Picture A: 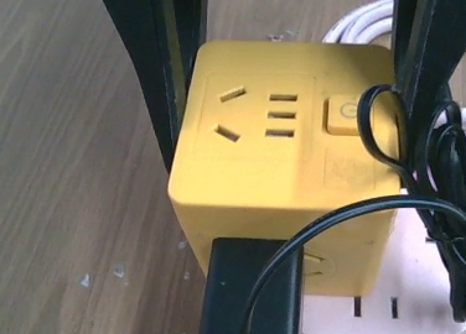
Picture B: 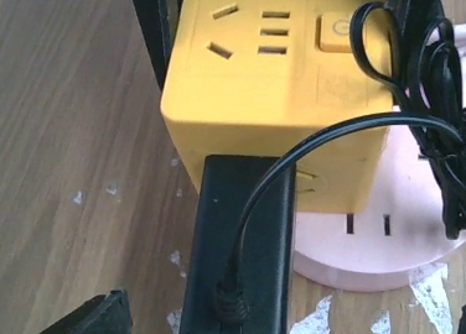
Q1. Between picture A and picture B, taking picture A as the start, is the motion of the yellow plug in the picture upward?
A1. Yes

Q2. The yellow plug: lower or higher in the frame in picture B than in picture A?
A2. Higher

